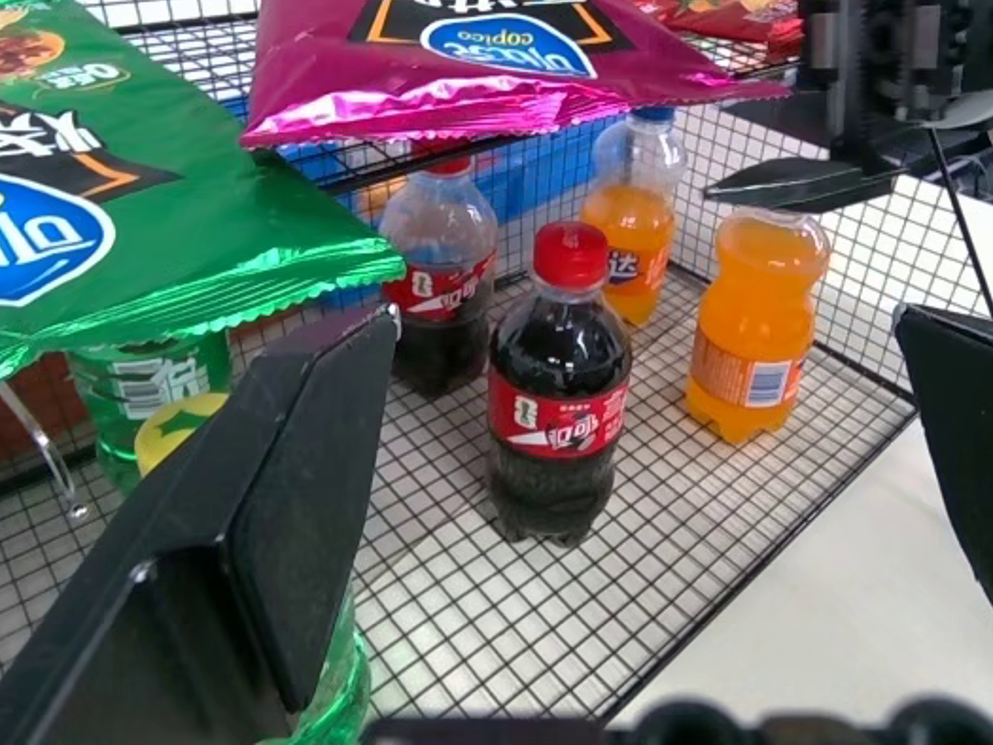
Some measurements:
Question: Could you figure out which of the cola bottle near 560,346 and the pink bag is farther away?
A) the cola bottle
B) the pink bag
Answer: A

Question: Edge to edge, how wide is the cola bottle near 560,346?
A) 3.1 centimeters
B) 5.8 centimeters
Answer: B

